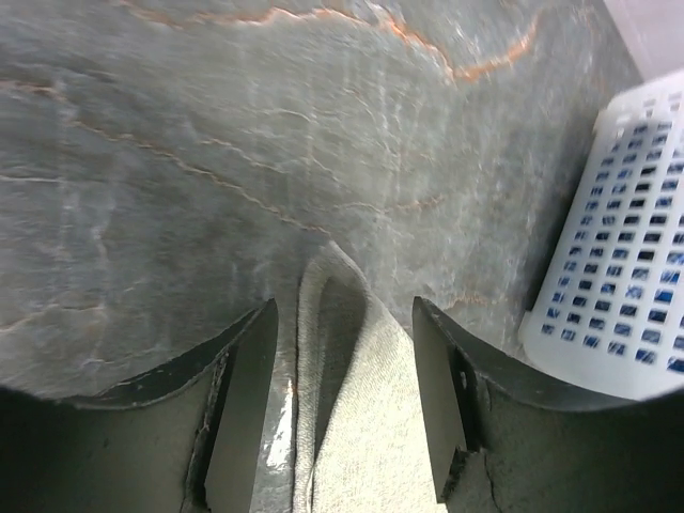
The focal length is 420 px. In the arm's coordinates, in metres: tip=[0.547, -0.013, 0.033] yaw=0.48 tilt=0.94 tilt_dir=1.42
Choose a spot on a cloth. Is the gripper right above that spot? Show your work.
Cloth: pixel (361, 442)
Spot straight below the gripper: (323, 302)
Offset right in the image ≈ 0.024 m
Offset up in the image ≈ -0.072 m
Image right, in the arm's axes = (cos(yaw), sin(yaw)) = (cos(0.48), sin(0.48)) = (0.887, 0.462)
Image up, in the arm's axes = (-sin(yaw), cos(yaw)) = (-0.462, 0.887)
Move = offset right × image right + offset up × image up = 0.024 × (0.887, 0.462) + (-0.072) × (-0.462, 0.887) = (0.055, -0.053) m
Goal = tip + move = (0.547, -0.013) + (0.055, -0.053) = (0.602, -0.066) m
Length of the move = √(0.055² + (-0.053)²) = 0.076 m
Lined up (within 0.02 m)? 0.076 ≥ 0.02, so no
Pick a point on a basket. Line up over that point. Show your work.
Basket: pixel (602, 330)
Spot straight below the gripper: (323, 302)
Offset right in the image ≈ 0.151 m
Offset up in the image ≈ -0.033 m
Image right, in the arm's axes = (cos(yaw), sin(yaw)) = (cos(0.48), sin(0.48)) = (0.887, 0.462)
Image up, in the arm's axes = (-sin(yaw), cos(yaw)) = (-0.462, 0.887)
Move = offset right × image right + offset up × image up = 0.151 × (0.887, 0.462) + (-0.033) × (-0.462, 0.887) = (0.149, 0.040) m
Goal = tip + move = (0.547, -0.013) + (0.149, 0.040) = (0.696, 0.027) m
Length of the move = √(0.149² + 0.040²) = 0.154 m
Lined up to begin with (within 0.02 m)? 0.154 ≥ 0.02, so no
